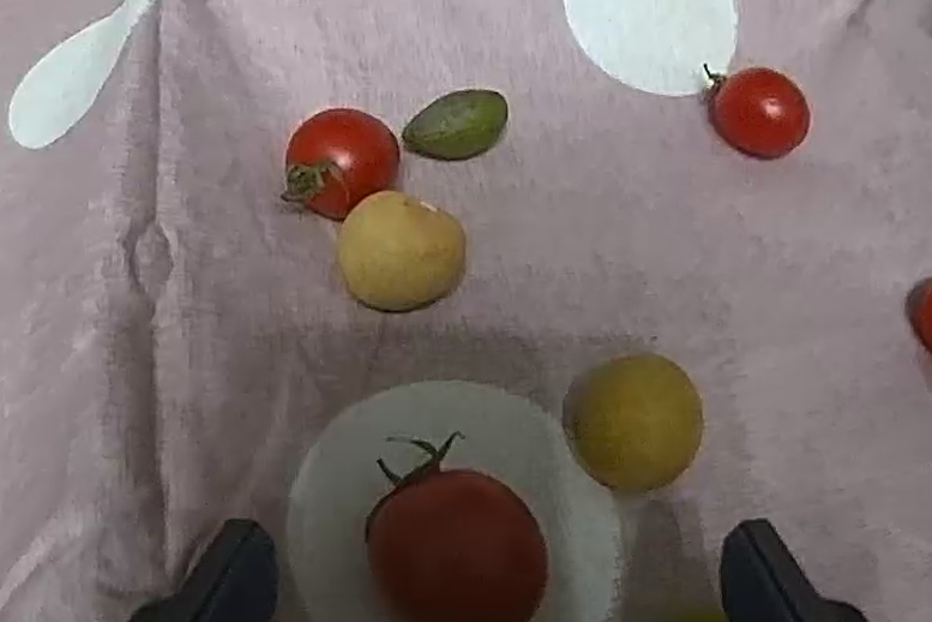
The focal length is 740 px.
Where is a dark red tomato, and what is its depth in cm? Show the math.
Position in the image: (343, 154)
Edge pixels: (289, 142), (394, 184)
Apparent size = √((394 − 289)² + (184 − 142)²) = 113 px
Real size ≈ 2.8 cm
Distance = focal length × real size / apparent size = 740 × 2.8 / 113 = 18.3 cm
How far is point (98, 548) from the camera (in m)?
0.098
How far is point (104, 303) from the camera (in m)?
0.123
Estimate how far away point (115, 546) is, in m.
0.100
